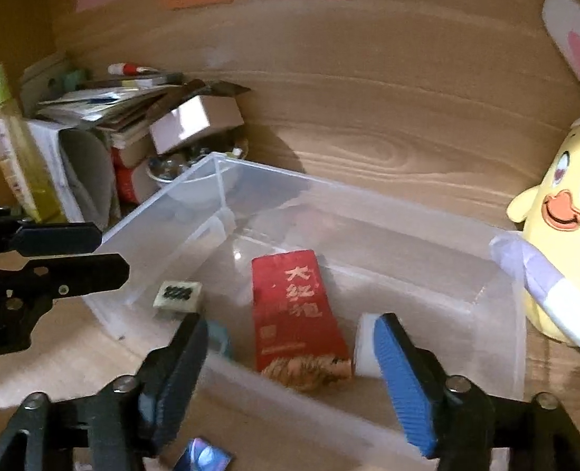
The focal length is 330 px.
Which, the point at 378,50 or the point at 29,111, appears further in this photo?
the point at 29,111

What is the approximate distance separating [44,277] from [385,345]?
0.441 ft

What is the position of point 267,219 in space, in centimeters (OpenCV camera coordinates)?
(-2.0, -1.5, 29.3)

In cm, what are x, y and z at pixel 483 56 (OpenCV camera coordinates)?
(16.7, -15.4, 21.3)

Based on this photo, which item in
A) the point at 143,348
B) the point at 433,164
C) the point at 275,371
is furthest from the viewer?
the point at 433,164

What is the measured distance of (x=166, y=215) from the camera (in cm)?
24.1

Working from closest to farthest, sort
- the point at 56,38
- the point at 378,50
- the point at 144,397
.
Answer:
the point at 144,397 < the point at 378,50 < the point at 56,38

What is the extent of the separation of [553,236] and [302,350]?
186mm

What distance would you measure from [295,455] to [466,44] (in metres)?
0.333

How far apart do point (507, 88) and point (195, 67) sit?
325mm

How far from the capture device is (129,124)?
293mm

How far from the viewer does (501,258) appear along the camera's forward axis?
0.201 m

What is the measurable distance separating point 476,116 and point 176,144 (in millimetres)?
289

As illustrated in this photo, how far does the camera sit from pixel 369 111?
11.46 inches

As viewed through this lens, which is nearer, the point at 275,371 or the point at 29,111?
the point at 275,371

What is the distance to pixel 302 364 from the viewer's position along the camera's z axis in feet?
0.577

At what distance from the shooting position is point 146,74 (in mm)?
331

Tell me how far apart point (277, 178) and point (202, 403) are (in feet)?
0.578

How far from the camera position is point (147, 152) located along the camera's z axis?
32.3 centimetres

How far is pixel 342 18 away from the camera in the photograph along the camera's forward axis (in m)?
0.243

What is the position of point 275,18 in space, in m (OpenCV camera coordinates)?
(-0.013, -0.209, 0.263)

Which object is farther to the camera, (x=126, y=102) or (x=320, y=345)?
(x=126, y=102)

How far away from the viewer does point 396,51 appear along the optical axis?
0.803 feet
